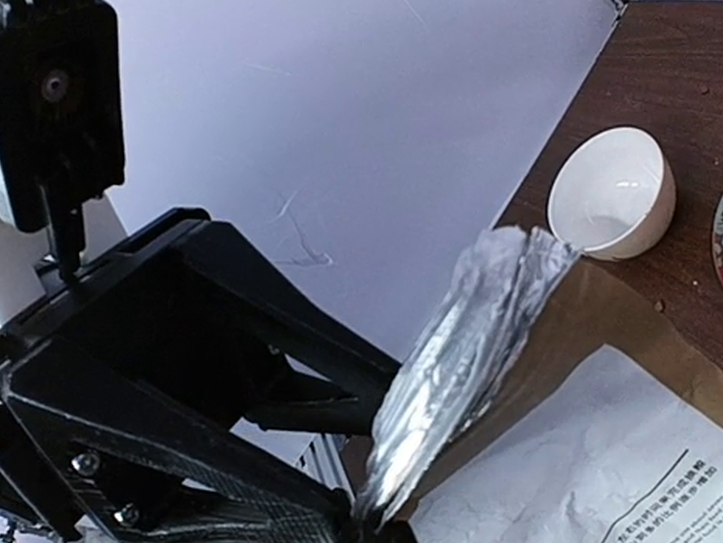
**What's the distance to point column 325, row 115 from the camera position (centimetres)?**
56.7

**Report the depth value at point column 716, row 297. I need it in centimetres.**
33.1

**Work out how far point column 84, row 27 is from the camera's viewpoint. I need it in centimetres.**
9.7

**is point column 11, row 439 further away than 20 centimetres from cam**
Nope.

